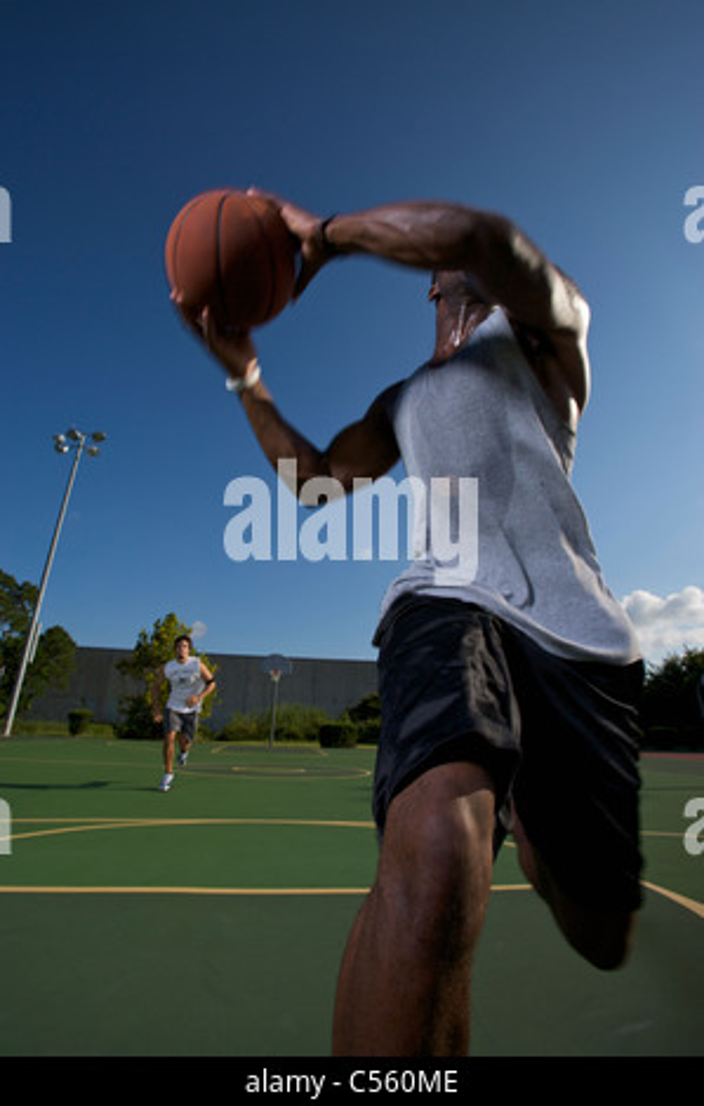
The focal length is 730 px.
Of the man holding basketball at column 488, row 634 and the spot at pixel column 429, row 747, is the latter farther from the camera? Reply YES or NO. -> NO
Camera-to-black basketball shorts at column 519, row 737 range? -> It's about 38.3 inches away.
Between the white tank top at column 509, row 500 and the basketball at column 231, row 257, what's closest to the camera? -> The white tank top, I think.
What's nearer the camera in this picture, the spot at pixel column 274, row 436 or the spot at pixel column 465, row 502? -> Going with the spot at pixel column 465, row 502.
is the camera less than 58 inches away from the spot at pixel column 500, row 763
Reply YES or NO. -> YES
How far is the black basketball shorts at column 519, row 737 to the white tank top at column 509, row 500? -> That's roughly 14.7 inches.
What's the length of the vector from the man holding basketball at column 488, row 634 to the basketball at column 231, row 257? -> Roughly 35.0 inches.
